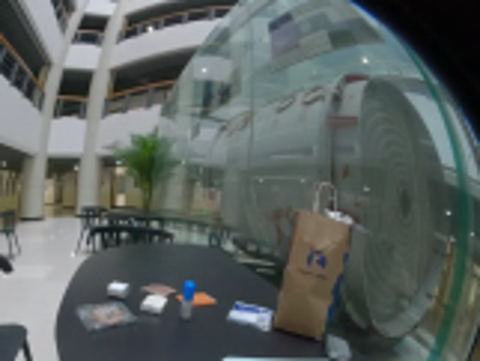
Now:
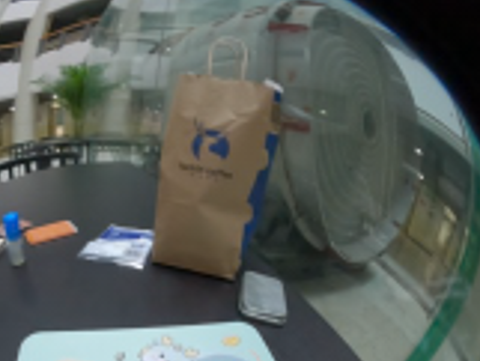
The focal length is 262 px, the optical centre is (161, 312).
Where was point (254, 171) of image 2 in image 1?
[336, 275]
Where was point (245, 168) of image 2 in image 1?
[335, 276]
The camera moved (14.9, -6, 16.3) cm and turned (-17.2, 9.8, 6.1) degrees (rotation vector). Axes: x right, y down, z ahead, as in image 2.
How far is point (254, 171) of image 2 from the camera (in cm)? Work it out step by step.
Same point in image 1: (336, 275)
Lens distortion: too large to triangulate
Depth by eye: about 27.2 cm
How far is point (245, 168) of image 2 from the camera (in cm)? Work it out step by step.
Same point in image 1: (335, 276)
Lens distortion: too large to triangulate
Depth by eye: about 26.9 cm
